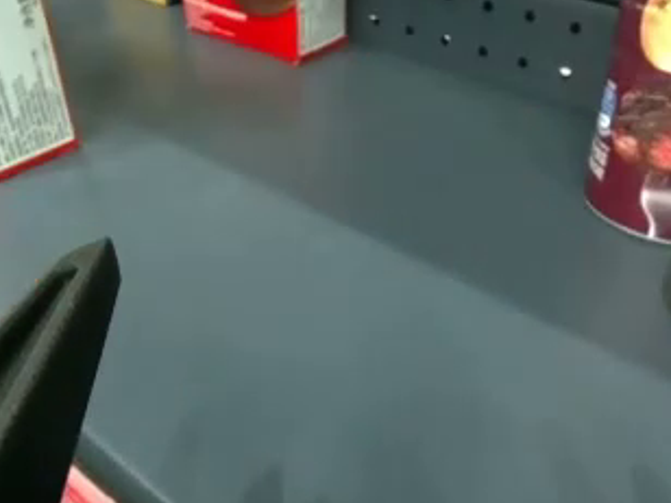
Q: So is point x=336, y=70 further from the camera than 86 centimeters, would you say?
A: No.
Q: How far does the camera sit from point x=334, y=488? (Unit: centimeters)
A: ~19.3 centimeters.
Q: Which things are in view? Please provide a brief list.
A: Grey shelf, boxes, maroon can, perforated panel, black gripper finger
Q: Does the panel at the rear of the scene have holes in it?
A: Yes, the rear panel has a pattern of small round holes.
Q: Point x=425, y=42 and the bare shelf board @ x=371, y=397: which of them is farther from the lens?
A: Point x=425, y=42.
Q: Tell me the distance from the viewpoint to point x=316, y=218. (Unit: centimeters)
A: ~29.2 centimeters.
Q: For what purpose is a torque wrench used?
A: Tightening fasteners to a specified torque
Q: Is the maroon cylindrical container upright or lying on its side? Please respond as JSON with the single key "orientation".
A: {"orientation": "upright"}
